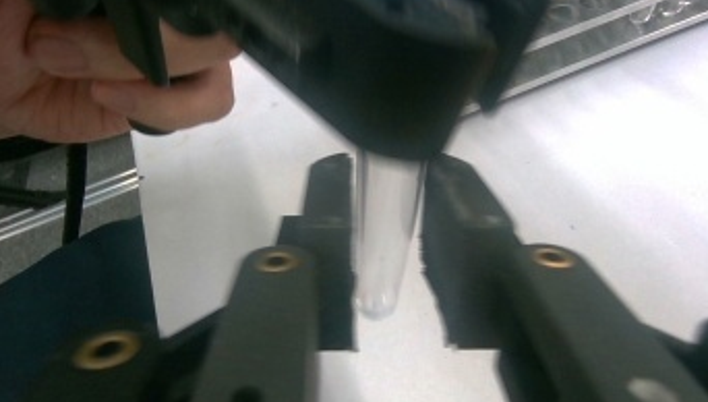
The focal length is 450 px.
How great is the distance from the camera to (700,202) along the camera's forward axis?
22.8 centimetres

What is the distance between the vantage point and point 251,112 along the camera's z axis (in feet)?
1.070

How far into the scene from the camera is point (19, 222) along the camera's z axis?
1.218 metres

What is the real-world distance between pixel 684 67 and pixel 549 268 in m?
0.305

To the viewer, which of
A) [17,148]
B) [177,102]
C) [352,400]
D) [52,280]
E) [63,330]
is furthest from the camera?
[17,148]

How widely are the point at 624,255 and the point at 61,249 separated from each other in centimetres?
35.3

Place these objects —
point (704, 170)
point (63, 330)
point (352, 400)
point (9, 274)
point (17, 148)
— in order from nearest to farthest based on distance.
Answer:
point (352, 400)
point (704, 170)
point (63, 330)
point (9, 274)
point (17, 148)

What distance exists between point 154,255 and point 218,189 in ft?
0.179

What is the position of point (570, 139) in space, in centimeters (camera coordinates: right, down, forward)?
(12.9, -3.6, 26.7)

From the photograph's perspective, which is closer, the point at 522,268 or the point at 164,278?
the point at 522,268

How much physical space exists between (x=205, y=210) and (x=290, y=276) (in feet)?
0.715

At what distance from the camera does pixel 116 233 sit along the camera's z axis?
1.072ft

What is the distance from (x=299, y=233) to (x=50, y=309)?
0.279 metres

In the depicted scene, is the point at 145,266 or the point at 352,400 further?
the point at 145,266

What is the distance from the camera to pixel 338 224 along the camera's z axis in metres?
0.080

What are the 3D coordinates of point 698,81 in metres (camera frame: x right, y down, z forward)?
(0.219, -0.076, 0.282)

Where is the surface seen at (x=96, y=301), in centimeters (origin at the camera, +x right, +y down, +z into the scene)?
(-16.4, 6.4, 28.6)

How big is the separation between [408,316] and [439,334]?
0.65 inches

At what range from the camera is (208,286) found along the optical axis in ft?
0.780

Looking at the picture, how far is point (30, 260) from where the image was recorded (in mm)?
1136

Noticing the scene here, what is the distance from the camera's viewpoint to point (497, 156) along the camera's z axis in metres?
0.266

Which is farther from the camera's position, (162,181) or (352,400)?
(162,181)

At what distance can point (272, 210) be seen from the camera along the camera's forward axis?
26.5 centimetres
